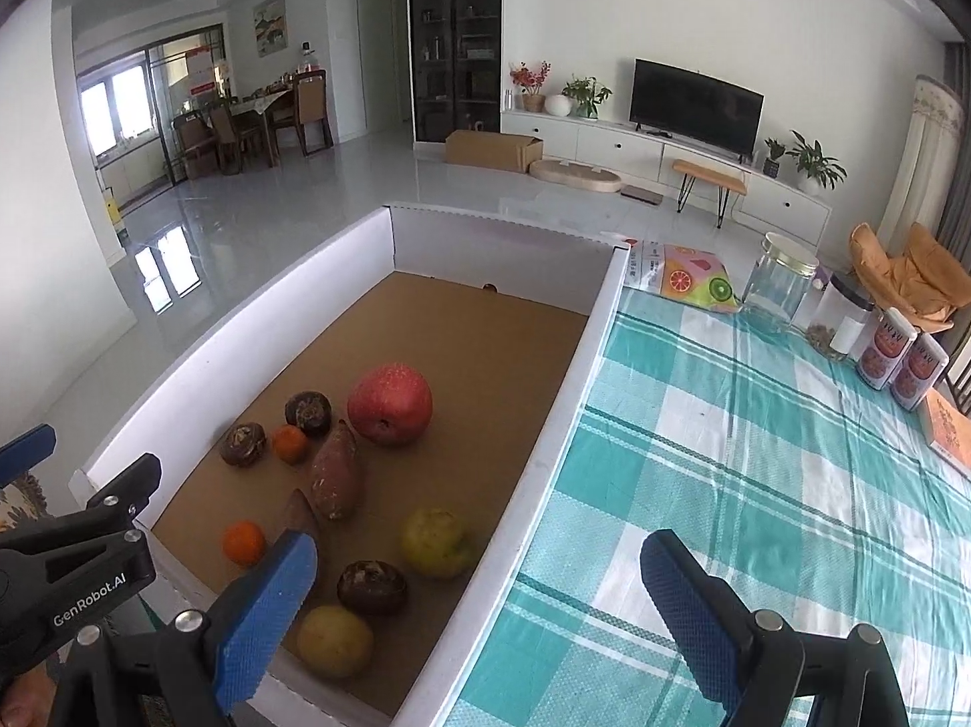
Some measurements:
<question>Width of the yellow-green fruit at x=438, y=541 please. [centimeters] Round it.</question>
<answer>4 centimeters</answer>
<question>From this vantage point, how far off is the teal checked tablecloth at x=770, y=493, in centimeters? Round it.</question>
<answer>31 centimeters</answer>
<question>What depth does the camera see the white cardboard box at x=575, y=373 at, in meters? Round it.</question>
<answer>0.26 meters</answer>
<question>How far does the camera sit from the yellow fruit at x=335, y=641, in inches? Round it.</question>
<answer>8 inches</answer>
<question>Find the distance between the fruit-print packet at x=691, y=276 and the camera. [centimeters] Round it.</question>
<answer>48 centimeters</answer>
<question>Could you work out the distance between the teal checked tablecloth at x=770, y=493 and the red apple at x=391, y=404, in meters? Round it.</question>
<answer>0.35 meters</answer>
